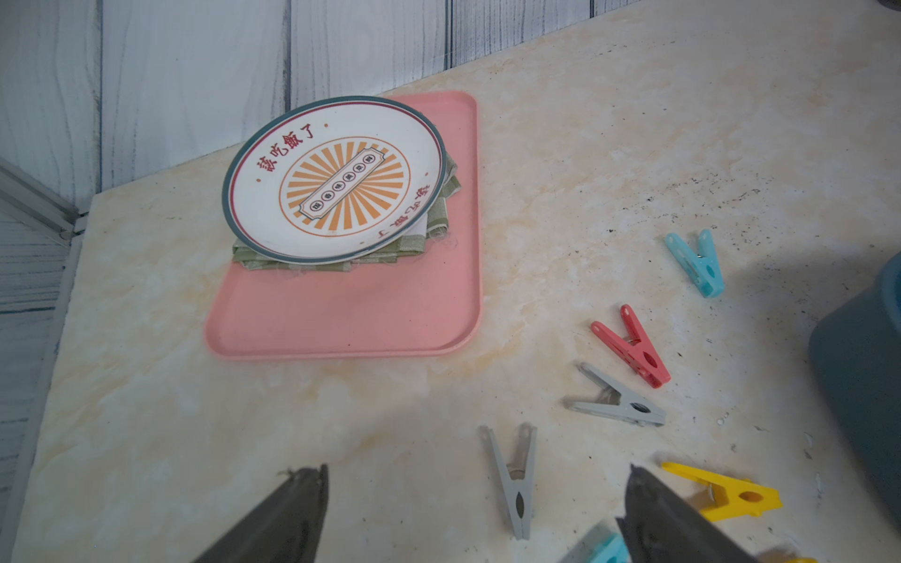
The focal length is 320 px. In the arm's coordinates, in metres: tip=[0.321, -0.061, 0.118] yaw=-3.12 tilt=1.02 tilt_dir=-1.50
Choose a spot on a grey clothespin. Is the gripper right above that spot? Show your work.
Grey clothespin: at (514, 482)
Going straight down, the gripper lands at: (476, 489)
Error right in the image ~ 0.022 m
Error up in the image ~ 0.003 m
Image right, in the arm's axes = (cos(yaw), sin(yaw)) = (cos(-3.12), sin(-3.12)) = (-1.000, -0.022)
Image up, in the arm's axes = (-sin(yaw), cos(yaw)) = (0.022, -1.000)
Move = error right * image right + error up * image up = 0.022 * (-1.000, -0.022) + 0.003 * (0.022, -1.000) = (-0.022, -0.003) m
Target = tip + move = (0.321, -0.061) + (-0.022, -0.003) = (0.299, -0.064) m
Length of the move = sqrt((-0.022)**2 + (-0.003)**2) = 0.022 m
Lined up (within 0.02 m)? 0.022 >= 0.02, so no
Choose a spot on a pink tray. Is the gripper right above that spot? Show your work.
Pink tray: at (342, 311)
Going straight down, the gripper lands at: (476, 489)
Error right in the image ~ -0.104 m
Error up in the image ~ 0.116 m
Image right, in the arm's axes = (cos(yaw), sin(yaw)) = (cos(-3.12), sin(-3.12)) = (-1.000, -0.022)
Image up, in the arm's axes = (-sin(yaw), cos(yaw)) = (0.022, -1.000)
Move = error right * image right + error up * image up = -0.104 * (-1.000, -0.022) + 0.116 * (0.022, -1.000) = (0.107, -0.114) m
Target = tip + move = (0.321, -0.061) + (0.107, -0.114) = (0.428, -0.175) m
Length of the move = sqrt(0.107**2 + (-0.114)**2) = 0.156 m
Lined up (within 0.02 m)? 0.156 >= 0.02, so no
